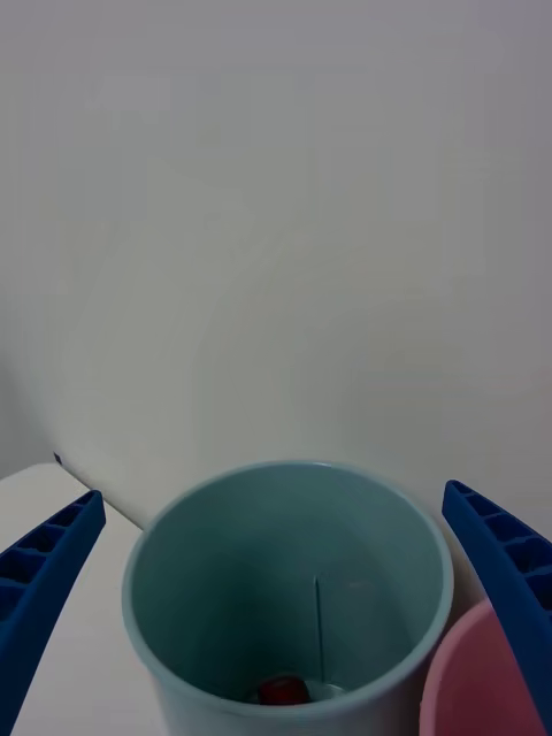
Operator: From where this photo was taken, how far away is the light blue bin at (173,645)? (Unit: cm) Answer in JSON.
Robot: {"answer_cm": 27.0}
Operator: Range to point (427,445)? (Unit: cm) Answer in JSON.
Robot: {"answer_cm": 25.8}
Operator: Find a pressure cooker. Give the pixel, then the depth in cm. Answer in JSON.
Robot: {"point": null, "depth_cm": null}
